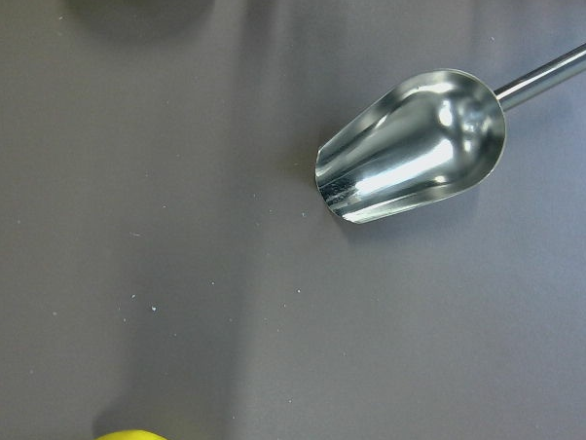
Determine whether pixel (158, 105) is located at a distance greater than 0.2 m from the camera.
Yes
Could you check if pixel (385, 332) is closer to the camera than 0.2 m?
No
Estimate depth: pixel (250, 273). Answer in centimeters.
The range from the camera to pixel (250, 273) is 37 cm.
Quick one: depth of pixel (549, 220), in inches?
The depth of pixel (549, 220) is 15 in.
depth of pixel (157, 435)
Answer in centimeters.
From the lens, pixel (157, 435) is about 34 cm away.
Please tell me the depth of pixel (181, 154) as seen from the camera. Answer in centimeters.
Looking through the camera, pixel (181, 154) is about 37 cm away.
